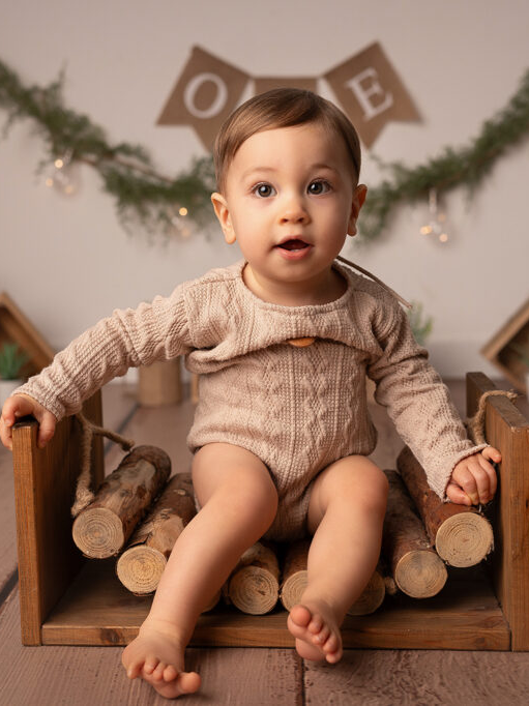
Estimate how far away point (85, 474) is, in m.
1.313
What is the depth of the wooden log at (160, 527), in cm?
118.4
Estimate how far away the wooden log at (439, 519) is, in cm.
116.5
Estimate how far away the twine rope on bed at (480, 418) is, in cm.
129.5
